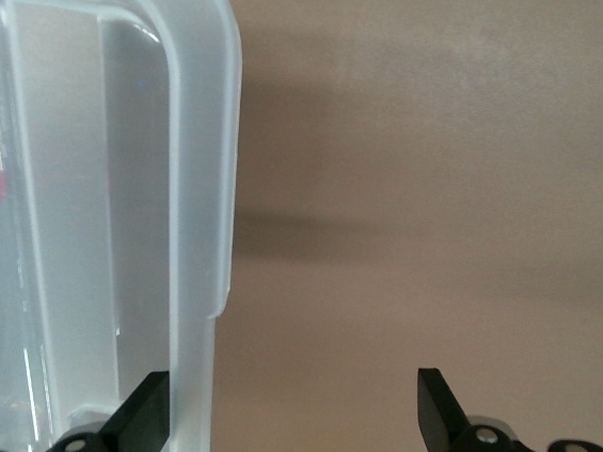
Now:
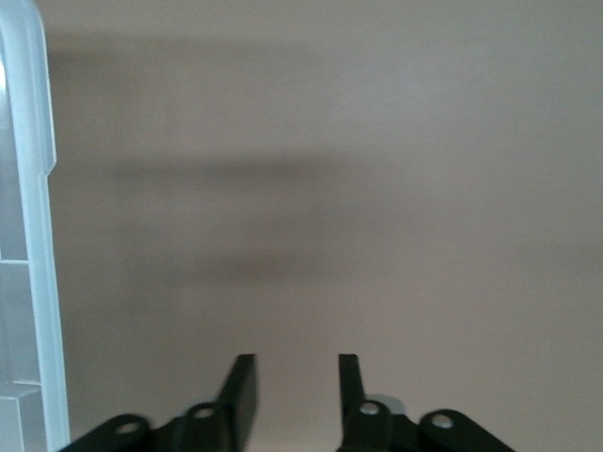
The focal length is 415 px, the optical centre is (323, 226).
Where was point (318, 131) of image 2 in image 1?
[584, 200]
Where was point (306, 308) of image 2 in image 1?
[499, 401]
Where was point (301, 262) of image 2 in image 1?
[509, 351]
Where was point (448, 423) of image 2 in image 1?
on the gripper
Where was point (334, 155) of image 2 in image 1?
[595, 232]
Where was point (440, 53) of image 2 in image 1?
out of view
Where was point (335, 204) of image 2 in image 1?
[576, 291]
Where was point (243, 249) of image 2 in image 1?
[442, 327]
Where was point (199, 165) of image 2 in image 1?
[413, 220]
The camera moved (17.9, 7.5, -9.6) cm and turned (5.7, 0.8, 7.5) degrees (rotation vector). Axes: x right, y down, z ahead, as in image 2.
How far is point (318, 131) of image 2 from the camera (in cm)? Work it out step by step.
Same point in image 1: (584, 200)
Lens distortion: small
Corrected for the turn = (584, 200) rotated by (-5.7, -0.8, -7.5) degrees = (572, 208)
Parallax in x = 572 − 318 = 254 px
Pixels from centre = 572 − 323 = 249 px
Depth = (focal length × move right − pixels from centre × move ahead) ÷ parallax = (415 × 17.9 − 249 × (-9.6)) ÷ 254 = (7428.5 − (-2390.4)) ÷ 254 = 9818.9 ÷ 254 = 38.7 cm
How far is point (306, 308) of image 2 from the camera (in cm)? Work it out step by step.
Same point in image 1: (499, 401)
Lens distortion: small
Corrected for the turn = (499, 401) rotated by (-5.7, -0.8, -7.5) degrees = (525, 425)
Parallax in x = 525 − 306 = 219 px
Pixels from centre = 525 − 323 = 202 px
Depth = (focal length × move right − pixels from centre × move ahead) ÷ parallax = (415 × 17.9 − 202 × (-9.6)) ÷ 219 = (7428.5 − (-1939.2)) ÷ 219 = 9367.7 ÷ 219 = 42.8 cm
